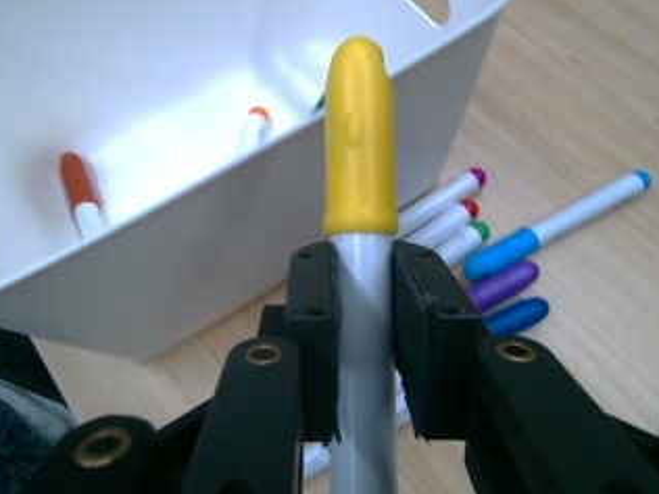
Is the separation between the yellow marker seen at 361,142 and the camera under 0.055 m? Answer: no
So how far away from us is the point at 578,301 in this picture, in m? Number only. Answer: 0.269
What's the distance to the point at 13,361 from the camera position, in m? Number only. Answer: 0.341
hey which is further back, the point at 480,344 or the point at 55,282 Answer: point at 55,282
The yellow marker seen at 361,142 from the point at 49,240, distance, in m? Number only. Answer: 0.247
